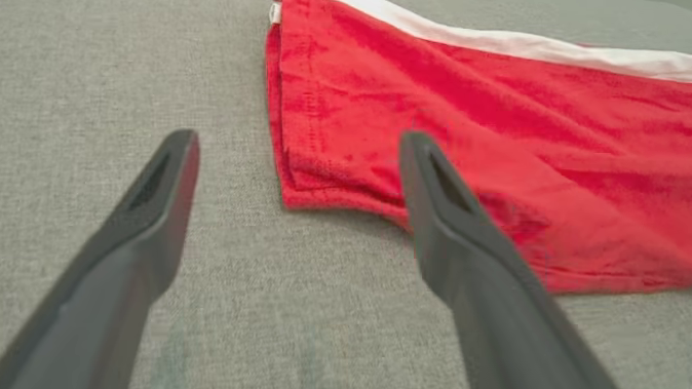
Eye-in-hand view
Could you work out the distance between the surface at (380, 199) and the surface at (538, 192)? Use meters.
0.063m

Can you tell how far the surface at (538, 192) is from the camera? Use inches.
8.3in

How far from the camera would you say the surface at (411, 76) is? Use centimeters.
26.4cm

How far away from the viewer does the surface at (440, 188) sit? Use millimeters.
89mm

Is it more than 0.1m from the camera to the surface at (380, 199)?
Yes

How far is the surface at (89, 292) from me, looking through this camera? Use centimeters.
6.9cm

